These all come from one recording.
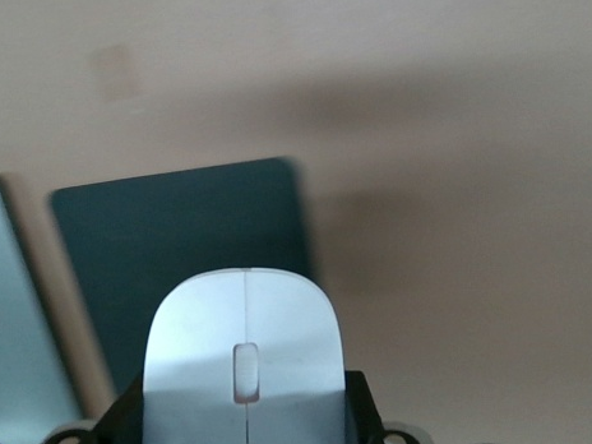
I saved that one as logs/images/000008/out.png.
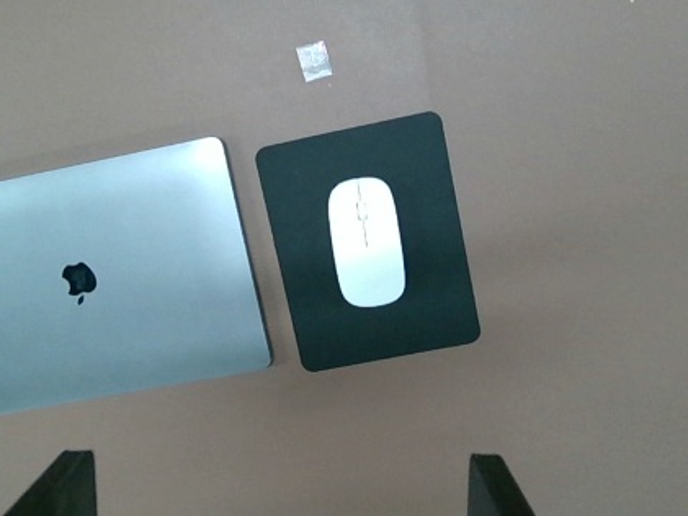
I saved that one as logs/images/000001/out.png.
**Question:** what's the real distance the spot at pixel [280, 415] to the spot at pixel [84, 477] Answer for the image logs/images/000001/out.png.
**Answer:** 0.458 m.

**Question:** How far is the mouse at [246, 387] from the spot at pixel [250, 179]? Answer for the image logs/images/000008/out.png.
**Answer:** 0.171 m.

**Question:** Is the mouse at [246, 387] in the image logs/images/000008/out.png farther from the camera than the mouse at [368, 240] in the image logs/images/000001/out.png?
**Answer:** No.

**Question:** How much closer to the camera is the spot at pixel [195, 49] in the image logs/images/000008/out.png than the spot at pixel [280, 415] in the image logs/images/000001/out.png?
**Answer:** 0.324 m.

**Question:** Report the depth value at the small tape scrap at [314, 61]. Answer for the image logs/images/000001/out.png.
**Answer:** 0.532 m.

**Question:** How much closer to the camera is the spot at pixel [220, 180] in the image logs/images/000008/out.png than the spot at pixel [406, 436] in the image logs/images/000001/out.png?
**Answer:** 0.298 m.

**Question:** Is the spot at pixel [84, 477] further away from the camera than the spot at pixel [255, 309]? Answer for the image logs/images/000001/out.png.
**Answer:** No.

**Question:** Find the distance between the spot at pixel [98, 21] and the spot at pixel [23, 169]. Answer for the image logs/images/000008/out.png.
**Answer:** 0.107 m.

